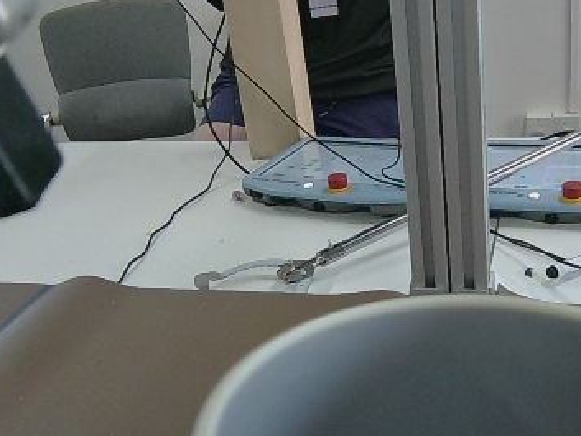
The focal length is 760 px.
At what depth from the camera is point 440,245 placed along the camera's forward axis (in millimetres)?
586

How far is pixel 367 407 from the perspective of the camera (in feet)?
0.424

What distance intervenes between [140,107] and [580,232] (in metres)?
1.761

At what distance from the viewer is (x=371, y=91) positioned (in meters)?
1.520

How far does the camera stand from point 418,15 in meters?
0.515

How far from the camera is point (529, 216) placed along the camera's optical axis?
95.4cm

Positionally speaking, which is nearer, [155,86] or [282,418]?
[282,418]

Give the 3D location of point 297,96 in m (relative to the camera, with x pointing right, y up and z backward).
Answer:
(0.012, 0.203, -1.281)

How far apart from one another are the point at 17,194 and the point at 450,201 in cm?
32.6

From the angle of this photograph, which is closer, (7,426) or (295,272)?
(7,426)

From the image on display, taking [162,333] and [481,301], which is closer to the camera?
[481,301]

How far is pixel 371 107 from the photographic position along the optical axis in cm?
150.9

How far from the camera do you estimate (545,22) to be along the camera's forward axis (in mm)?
2307

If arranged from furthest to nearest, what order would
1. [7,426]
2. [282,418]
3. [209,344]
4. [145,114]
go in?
[145,114]
[209,344]
[7,426]
[282,418]

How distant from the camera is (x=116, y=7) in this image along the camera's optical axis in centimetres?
237.6

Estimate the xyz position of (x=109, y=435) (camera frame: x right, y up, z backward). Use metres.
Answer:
(-0.125, -0.151, -0.545)

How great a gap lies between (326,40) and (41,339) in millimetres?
1023

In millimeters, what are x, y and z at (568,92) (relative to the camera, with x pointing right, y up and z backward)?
(895, 405, -2377)

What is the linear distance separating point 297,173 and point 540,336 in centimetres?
102.1

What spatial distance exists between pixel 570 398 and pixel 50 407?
1.718ft

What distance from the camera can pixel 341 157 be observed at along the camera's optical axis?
117.9 centimetres

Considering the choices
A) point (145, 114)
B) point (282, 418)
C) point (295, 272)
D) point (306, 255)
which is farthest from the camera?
point (145, 114)

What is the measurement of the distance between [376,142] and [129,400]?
2.398ft
